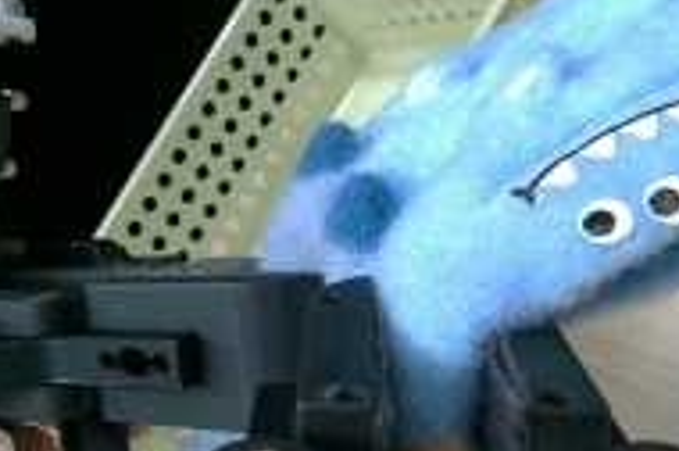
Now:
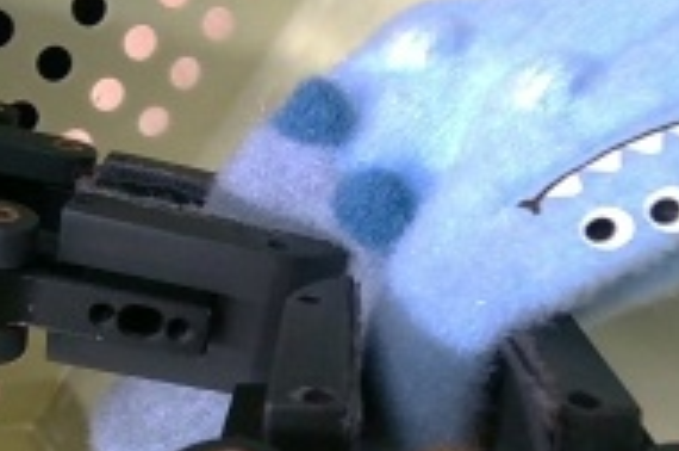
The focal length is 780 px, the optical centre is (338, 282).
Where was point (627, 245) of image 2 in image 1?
moved
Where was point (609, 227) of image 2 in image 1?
moved
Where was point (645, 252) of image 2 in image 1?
moved
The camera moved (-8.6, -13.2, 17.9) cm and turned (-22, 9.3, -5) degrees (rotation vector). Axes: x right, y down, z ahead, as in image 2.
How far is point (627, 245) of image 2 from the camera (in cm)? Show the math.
Same point in image 1: it moved, so can't triangulate
Depth by eye ≈ 8.4 cm
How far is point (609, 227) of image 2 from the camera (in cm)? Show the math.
Same point in image 1: it moved, so can't triangulate
Depth by eye ≈ 8.6 cm
